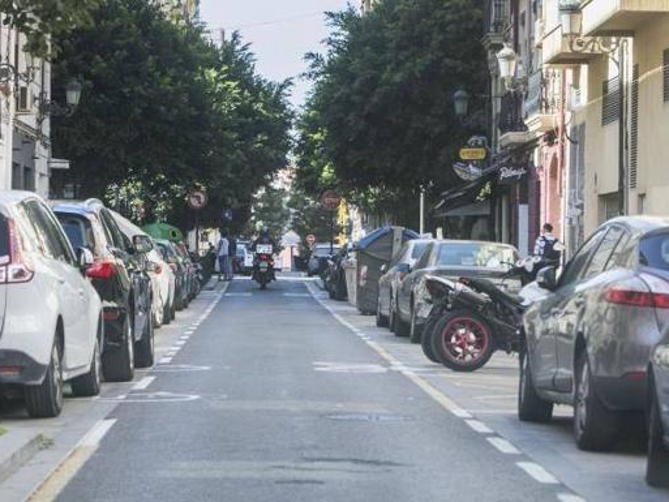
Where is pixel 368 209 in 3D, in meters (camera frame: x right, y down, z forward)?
(1.21, -1.49, 69.59)

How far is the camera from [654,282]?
1166cm

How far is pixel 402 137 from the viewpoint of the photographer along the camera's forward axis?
57505mm

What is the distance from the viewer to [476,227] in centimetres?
5998

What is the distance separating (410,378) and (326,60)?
1598 inches

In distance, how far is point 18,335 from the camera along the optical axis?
44.6 ft

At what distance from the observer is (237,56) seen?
70.5m

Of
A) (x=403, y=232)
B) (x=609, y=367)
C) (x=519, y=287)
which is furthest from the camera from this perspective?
(x=403, y=232)

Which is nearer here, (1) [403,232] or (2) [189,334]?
(2) [189,334]

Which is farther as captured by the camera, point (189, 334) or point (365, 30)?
point (365, 30)

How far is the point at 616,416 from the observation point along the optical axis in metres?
12.3

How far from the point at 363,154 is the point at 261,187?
13.9 m

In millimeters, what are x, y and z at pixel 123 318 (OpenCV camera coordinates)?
(-1976, 634, 18175)

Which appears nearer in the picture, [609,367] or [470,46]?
[609,367]

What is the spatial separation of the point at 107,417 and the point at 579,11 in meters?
22.4

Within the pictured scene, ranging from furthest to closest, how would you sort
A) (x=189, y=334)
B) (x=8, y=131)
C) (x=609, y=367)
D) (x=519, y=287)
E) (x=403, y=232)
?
(x=8, y=131)
(x=403, y=232)
(x=189, y=334)
(x=519, y=287)
(x=609, y=367)

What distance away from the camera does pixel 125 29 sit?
55.3 meters

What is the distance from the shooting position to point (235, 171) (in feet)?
213

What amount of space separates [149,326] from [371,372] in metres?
2.46

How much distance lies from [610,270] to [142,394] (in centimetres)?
575

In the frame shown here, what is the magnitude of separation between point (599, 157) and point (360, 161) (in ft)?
66.3

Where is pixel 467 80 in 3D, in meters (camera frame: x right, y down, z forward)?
(3.93, -5.04, 57.50)

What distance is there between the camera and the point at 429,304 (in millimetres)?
26179
